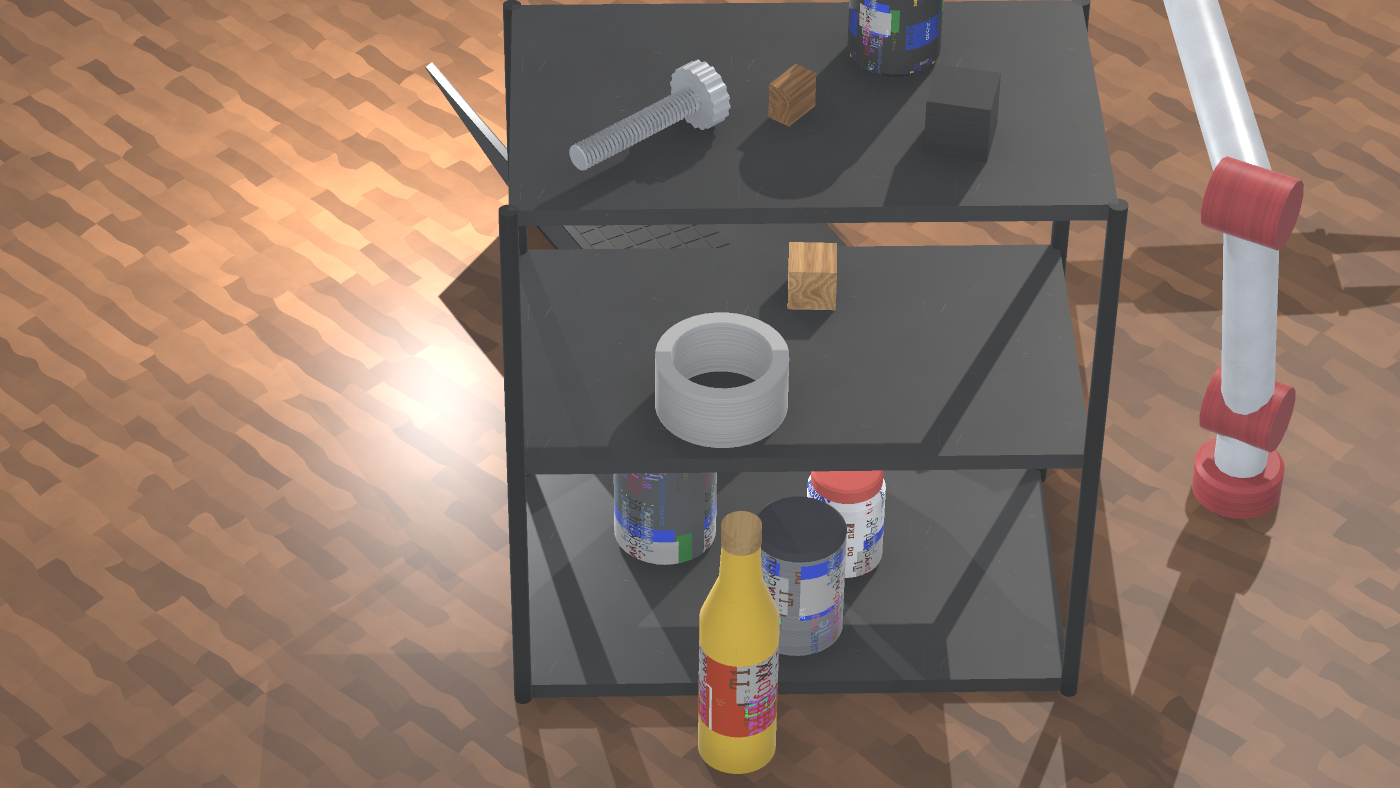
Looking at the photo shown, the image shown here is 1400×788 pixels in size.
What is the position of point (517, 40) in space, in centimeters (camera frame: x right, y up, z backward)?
(-13.5, 26.1, -277.7)

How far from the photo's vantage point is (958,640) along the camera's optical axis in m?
2.97

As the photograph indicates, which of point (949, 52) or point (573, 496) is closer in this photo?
point (949, 52)

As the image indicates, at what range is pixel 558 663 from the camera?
9.661 ft

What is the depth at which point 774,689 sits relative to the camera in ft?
9.32

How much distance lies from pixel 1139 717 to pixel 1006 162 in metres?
0.50

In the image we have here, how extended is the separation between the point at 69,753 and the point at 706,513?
53.5 centimetres

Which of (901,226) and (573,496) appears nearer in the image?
(573,496)

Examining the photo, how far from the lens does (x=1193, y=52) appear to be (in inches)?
118.88

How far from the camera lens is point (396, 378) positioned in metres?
3.23

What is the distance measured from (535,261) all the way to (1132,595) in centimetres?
55.2

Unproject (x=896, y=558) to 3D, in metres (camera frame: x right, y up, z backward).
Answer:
(0.159, -0.133, -3.039)

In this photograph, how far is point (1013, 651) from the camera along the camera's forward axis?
2.96 m

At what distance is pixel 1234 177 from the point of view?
2.85 metres

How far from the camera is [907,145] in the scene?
8.804 ft

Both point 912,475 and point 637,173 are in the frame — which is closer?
point 637,173

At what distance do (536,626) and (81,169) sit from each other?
2.460ft
